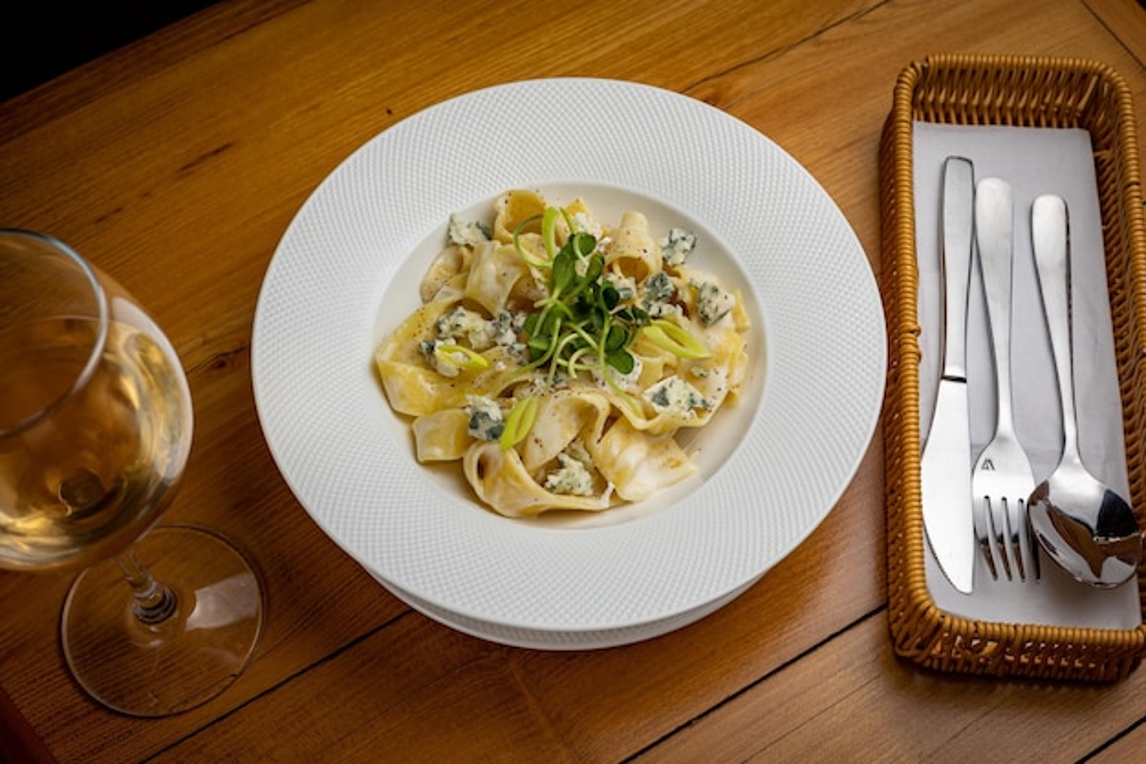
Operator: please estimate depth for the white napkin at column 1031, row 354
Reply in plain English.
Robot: Measured from the camera, the white napkin at column 1031, row 354 is 89.6 cm away.
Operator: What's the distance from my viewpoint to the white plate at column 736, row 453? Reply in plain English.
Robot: The white plate at column 736, row 453 is at a depth of 82.5 cm.
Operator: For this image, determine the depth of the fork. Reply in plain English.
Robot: The distance from the camera to the fork is 85.9 cm.
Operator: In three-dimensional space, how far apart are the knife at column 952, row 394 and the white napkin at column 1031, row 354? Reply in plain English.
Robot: The distance of the knife at column 952, row 394 from the white napkin at column 1031, row 354 is about 5.0 cm.
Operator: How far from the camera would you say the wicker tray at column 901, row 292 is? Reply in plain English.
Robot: From where the picture was taken, the wicker tray at column 901, row 292 is about 88.1 cm away.
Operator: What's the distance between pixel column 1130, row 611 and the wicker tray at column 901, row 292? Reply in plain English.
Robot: The Euclidean distance from pixel column 1130, row 611 to the wicker tray at column 901, row 292 measures 18.4 cm.
